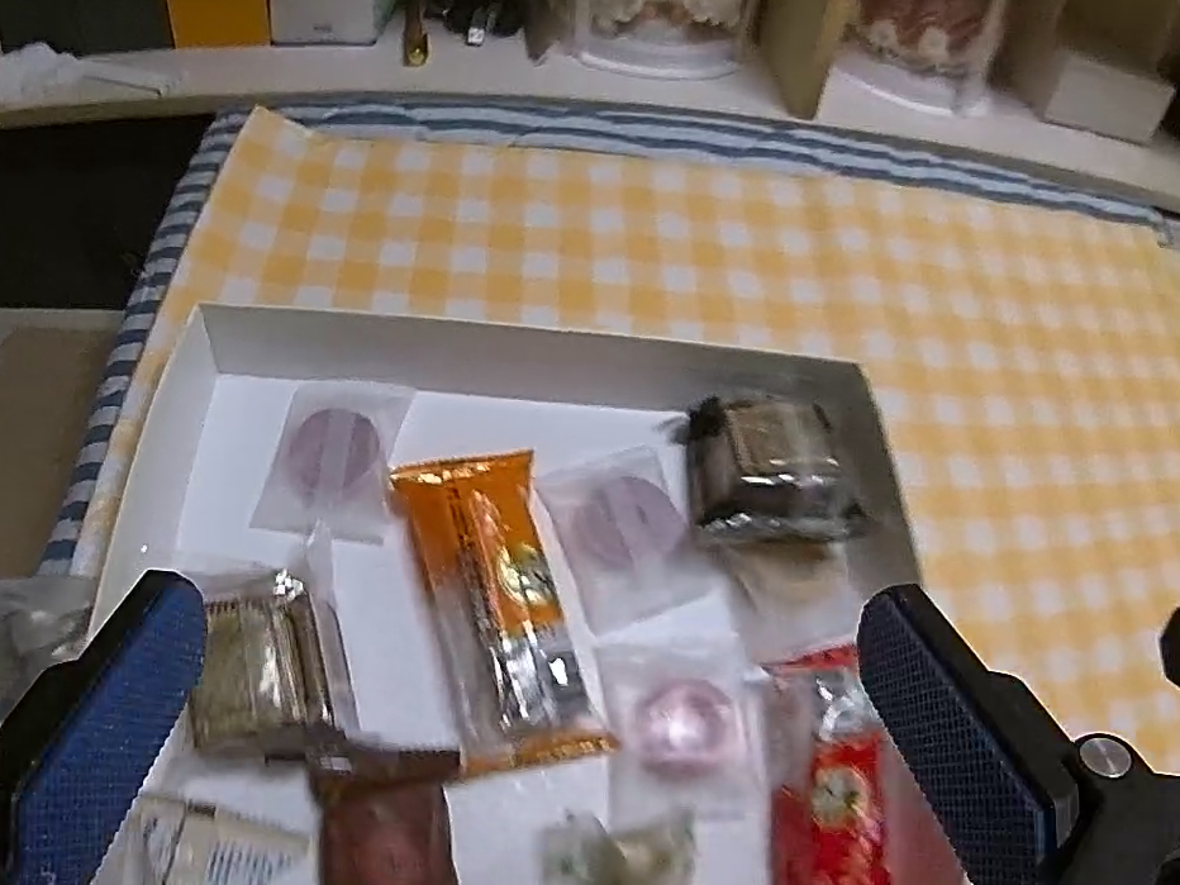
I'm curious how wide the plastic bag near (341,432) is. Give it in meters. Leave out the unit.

0.052

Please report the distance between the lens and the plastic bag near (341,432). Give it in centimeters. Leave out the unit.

35.2

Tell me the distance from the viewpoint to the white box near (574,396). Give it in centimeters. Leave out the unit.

37.7

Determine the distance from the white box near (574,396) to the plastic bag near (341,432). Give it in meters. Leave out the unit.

0.111

